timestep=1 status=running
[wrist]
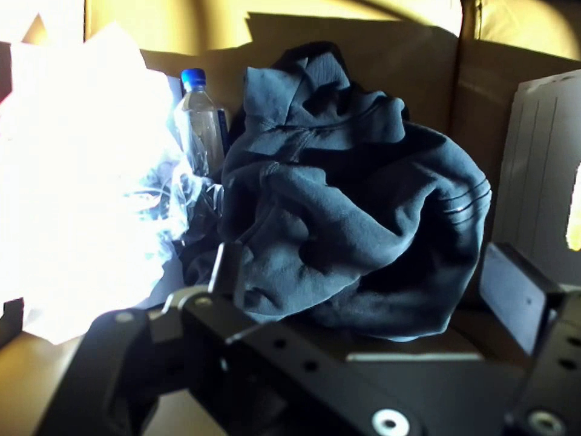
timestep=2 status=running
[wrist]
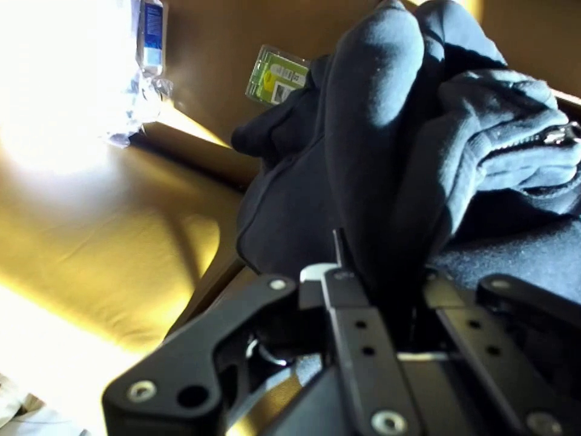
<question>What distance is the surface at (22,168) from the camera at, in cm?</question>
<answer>70.5 cm</answer>
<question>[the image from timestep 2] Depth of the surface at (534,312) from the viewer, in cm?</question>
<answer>11.3 cm</answer>
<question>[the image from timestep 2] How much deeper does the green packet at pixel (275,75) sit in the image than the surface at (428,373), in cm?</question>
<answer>70.0 cm</answer>
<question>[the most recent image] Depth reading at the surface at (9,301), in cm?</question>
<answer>54.4 cm</answer>
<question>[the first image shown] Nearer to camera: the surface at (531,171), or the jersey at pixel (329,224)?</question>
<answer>The jersey at pixel (329,224)</answer>
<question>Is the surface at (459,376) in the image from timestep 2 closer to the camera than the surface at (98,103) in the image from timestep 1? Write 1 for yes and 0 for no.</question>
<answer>1</answer>
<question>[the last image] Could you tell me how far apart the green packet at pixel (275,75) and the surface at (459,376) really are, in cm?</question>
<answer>76.0 cm</answer>
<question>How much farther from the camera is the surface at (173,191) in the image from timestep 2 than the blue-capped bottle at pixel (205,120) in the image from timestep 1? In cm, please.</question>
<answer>15.5 cm</answer>
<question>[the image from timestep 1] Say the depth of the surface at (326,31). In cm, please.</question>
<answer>67.6 cm</answer>
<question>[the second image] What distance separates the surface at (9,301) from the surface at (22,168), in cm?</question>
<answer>25.7 cm</answer>
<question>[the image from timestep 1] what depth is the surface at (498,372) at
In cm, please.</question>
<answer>9.5 cm</answer>
